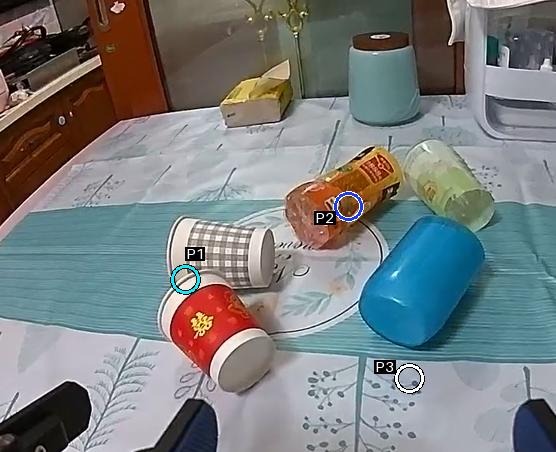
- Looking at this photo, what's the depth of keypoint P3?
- Around 12.2 inches
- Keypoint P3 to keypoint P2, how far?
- Around 7.3 inches
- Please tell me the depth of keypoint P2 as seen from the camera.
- Around 17.3 inches
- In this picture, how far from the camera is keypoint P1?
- Around 13.7 inches
